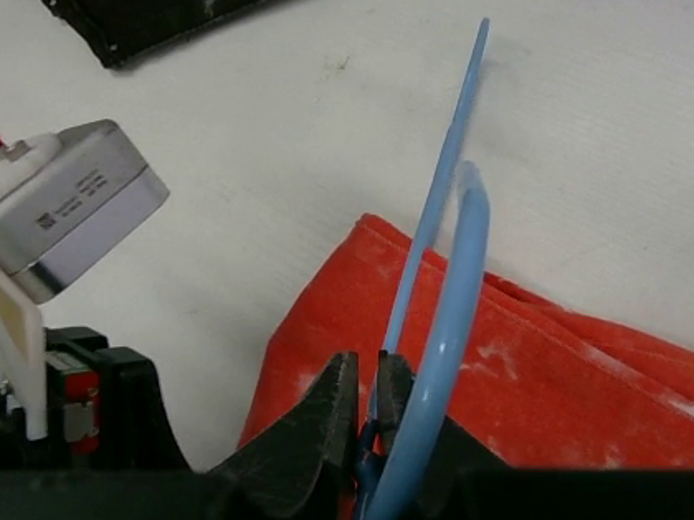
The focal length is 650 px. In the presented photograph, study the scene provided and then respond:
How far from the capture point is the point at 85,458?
159 millimetres

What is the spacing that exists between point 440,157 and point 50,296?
200mm

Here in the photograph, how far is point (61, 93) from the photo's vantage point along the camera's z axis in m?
0.386

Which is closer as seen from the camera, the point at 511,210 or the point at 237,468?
the point at 237,468

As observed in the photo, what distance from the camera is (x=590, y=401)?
0.712 ft

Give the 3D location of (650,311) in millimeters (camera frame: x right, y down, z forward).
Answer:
(125, 21, 262)

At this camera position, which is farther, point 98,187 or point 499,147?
point 499,147

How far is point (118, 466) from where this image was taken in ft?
0.544

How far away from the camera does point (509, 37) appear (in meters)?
0.318

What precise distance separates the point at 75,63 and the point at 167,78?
0.217ft

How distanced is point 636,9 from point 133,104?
0.874 ft

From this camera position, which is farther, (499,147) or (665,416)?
(499,147)

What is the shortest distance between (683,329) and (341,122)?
0.184m

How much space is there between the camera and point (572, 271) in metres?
0.276

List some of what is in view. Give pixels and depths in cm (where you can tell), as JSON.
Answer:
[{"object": "trousers", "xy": [620, 380], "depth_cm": 21.4}, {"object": "light-blue wire hanger", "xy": [456, 294]}]

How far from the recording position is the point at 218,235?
328 mm

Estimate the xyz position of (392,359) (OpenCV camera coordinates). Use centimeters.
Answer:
(0.9, 2.0, 13.4)

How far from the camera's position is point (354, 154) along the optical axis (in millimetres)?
322
